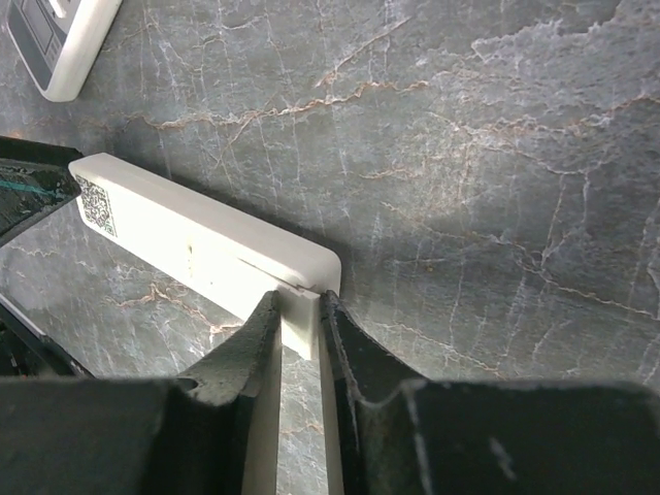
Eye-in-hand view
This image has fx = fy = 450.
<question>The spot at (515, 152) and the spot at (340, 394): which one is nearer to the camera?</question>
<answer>spot at (340, 394)</answer>
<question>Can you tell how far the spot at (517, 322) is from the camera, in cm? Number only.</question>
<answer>13.1</answer>
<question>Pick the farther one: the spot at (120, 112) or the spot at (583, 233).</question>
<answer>spot at (120, 112)</answer>
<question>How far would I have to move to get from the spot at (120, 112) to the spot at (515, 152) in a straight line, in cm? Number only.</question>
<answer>18.3</answer>
